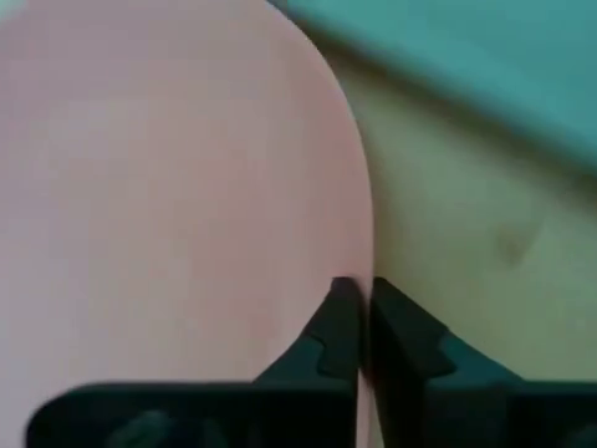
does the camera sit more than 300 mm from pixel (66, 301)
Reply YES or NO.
NO
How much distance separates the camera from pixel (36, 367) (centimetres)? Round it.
approximately 16 cm
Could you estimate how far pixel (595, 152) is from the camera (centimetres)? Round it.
approximately 11 cm
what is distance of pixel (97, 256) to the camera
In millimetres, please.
approximately 154 mm
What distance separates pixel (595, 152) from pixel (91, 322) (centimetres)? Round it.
approximately 18 cm
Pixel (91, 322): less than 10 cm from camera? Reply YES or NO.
NO
